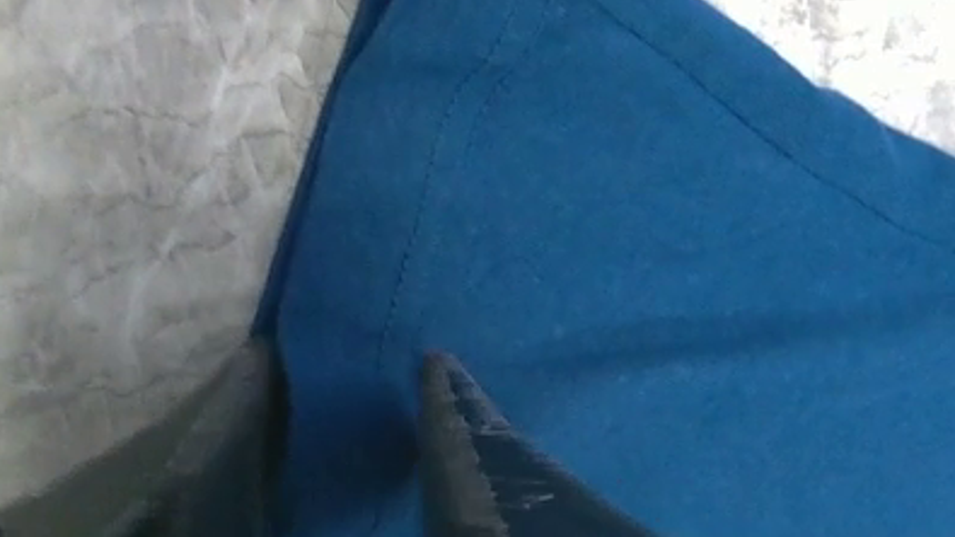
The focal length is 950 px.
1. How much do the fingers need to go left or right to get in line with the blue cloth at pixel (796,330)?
Right 9.0 centimetres.
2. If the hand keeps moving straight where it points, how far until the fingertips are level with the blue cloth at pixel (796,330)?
3.1 centimetres.
